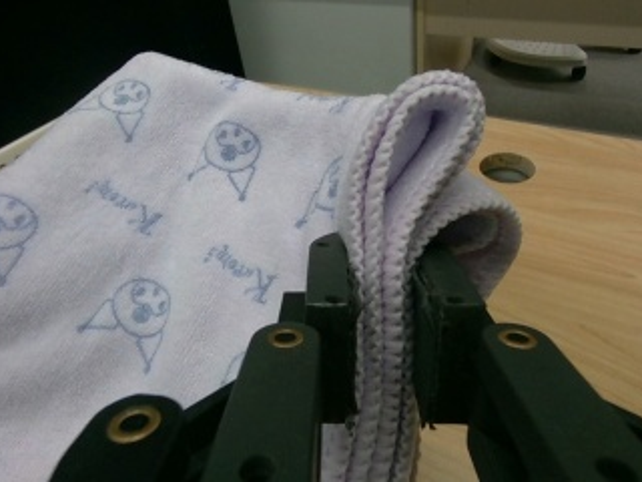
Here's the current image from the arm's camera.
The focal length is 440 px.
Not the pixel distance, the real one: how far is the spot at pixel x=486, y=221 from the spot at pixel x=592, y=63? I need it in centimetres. ~202.4 cm
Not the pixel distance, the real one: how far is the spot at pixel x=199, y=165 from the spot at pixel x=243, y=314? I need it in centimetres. ~5.9 cm
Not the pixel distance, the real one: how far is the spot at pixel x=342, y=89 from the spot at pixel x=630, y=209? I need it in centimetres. ~138.3 cm
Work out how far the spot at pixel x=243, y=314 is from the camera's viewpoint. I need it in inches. ~4.3 in
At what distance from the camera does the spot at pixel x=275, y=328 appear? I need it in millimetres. ~74 mm
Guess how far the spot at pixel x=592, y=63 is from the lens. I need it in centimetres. ~168.7 cm
